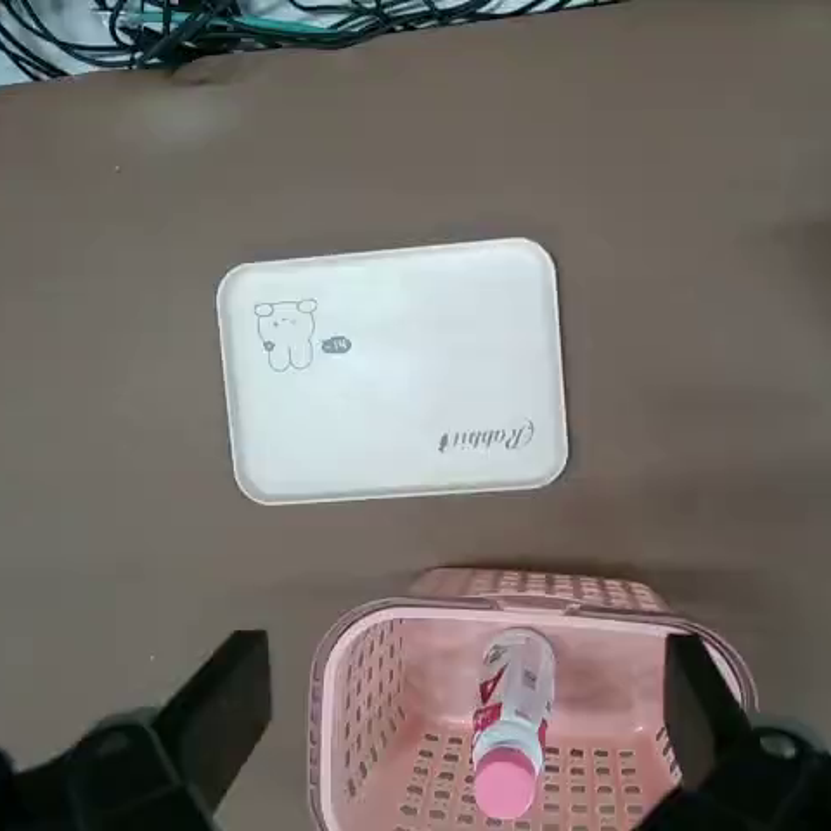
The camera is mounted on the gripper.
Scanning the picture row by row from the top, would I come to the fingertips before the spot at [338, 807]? yes
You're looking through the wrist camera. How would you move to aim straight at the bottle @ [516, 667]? right 1.0 centimeters and down 18.5 centimeters
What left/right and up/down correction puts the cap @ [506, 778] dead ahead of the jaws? right 0.4 centimeters and down 20.3 centimeters
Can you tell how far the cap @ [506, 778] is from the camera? 41.9 centimeters
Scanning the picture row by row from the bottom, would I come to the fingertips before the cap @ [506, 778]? no
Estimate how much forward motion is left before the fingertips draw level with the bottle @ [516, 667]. 35.0 centimeters
